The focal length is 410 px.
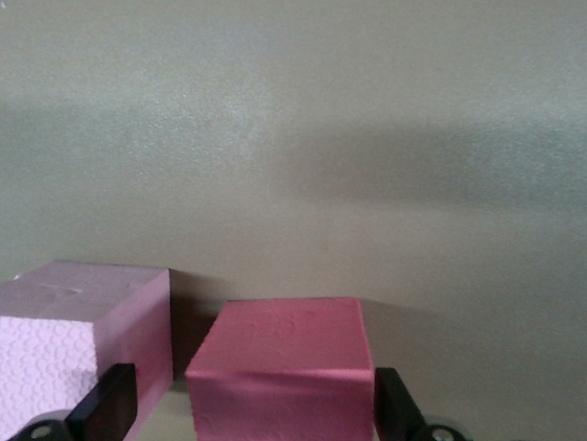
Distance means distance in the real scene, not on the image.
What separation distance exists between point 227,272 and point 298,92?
84mm

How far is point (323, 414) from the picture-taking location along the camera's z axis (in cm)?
12.6

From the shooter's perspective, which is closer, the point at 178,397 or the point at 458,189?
the point at 458,189

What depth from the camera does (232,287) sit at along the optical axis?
0.18m

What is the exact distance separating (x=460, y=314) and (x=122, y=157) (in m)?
0.16

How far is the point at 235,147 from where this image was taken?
0.565 feet

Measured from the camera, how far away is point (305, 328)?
0.500 ft

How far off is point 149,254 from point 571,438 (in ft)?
0.69

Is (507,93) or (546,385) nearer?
(507,93)

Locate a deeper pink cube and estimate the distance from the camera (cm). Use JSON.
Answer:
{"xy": [284, 377], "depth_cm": 12.5}

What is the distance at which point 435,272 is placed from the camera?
0.573 feet

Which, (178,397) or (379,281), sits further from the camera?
(178,397)

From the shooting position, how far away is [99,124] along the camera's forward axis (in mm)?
175

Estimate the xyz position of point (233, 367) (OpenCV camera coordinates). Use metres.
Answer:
(-0.019, 0.047, 0.128)

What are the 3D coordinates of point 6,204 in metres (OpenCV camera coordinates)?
(-0.136, -0.008, 0.186)

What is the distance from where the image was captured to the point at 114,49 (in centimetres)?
16.9

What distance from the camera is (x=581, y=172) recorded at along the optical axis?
0.16 meters

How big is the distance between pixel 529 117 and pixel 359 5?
0.08 metres
